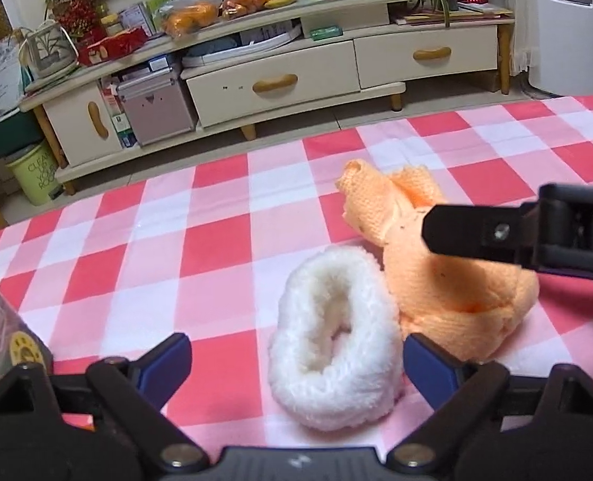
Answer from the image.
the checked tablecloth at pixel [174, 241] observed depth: 286 millimetres
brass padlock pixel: no brass padlock visible
